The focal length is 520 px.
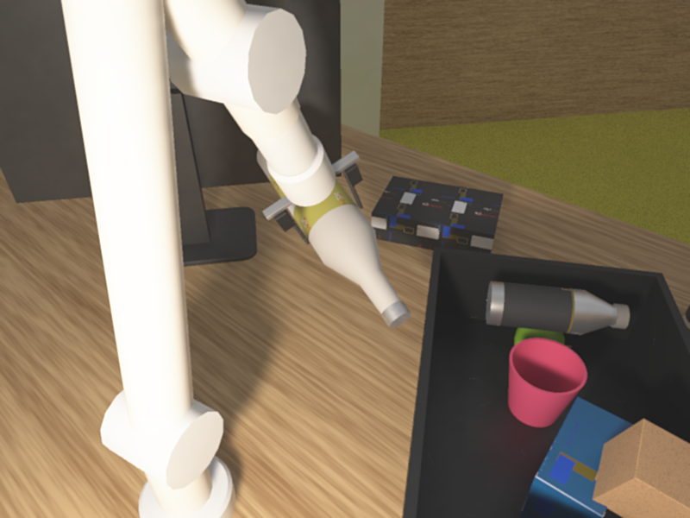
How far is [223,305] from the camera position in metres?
0.812

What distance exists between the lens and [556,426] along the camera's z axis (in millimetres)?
631

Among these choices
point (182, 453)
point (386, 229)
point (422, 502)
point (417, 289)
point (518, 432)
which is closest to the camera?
point (182, 453)

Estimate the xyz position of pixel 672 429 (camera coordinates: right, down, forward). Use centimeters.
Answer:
(37.2, 19.4, 58.7)

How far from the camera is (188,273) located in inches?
34.46

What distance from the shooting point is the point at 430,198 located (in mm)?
957

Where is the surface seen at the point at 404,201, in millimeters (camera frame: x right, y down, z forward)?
(110, -105, 950)

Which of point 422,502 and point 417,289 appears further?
point 417,289

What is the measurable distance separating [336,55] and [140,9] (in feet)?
1.790

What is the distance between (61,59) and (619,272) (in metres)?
0.826

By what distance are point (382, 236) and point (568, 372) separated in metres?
0.415

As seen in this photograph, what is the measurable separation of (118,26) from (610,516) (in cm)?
62.5

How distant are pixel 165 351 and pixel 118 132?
17.2 cm

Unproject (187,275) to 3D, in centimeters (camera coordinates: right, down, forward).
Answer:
(-26.5, 2.8, 87.0)

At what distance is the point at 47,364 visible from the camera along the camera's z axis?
2.347 ft

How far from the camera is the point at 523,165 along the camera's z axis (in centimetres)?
277.0

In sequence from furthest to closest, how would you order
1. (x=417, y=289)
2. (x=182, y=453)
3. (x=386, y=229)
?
(x=386, y=229) → (x=417, y=289) → (x=182, y=453)

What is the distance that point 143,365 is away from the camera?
399mm

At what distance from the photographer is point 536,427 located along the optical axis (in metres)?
0.630

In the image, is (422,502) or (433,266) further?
(433,266)

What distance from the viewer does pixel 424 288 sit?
33.15 inches

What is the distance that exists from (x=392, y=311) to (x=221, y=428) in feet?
0.727

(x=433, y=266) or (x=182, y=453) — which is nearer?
(x=182, y=453)
